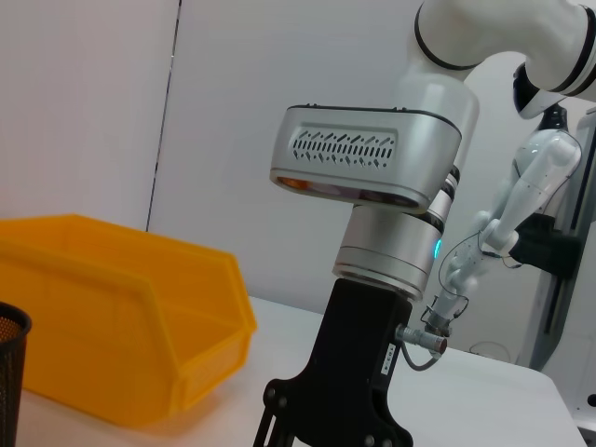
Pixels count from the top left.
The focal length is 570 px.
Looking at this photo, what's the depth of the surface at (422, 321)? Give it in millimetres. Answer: 2205 millimetres
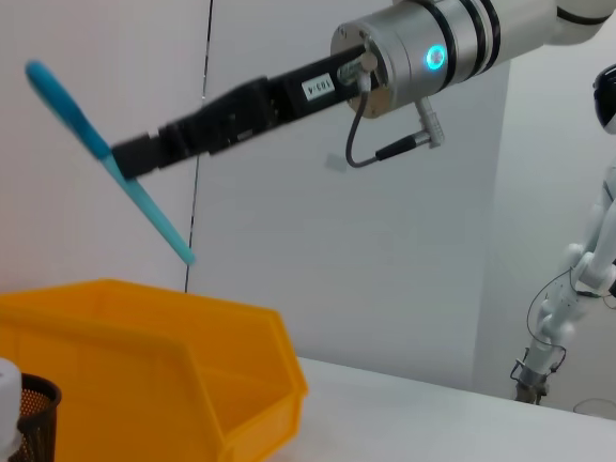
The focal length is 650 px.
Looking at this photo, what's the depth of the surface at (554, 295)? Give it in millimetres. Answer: 1955 millimetres
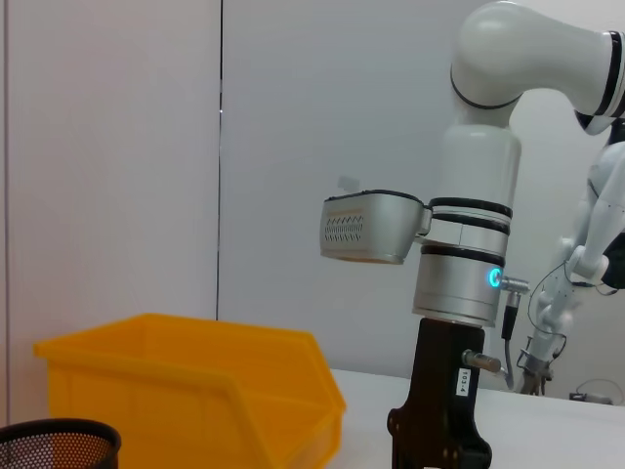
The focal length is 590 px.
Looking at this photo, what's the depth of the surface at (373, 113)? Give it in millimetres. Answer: 841 millimetres
